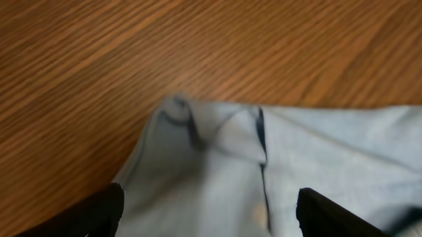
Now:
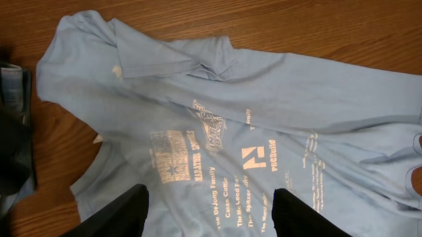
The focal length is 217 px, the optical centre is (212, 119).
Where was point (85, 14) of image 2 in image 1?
out of view
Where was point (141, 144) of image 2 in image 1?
out of view
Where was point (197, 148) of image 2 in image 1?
out of view
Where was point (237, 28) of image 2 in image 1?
[126, 90]
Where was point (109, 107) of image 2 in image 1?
out of view
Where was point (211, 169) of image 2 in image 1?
out of view
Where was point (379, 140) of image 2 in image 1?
out of view
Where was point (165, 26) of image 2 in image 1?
out of view
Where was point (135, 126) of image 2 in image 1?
out of view
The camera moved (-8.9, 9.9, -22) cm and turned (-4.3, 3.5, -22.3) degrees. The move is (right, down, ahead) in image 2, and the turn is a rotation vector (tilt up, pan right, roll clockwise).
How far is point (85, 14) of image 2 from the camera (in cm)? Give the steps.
In image 1: out of view, so can't triangulate
Depth by eye ≈ 29.8 cm
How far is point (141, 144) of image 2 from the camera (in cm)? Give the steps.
In image 1: out of view, so can't triangulate
Depth by eye ≈ 32.8 cm
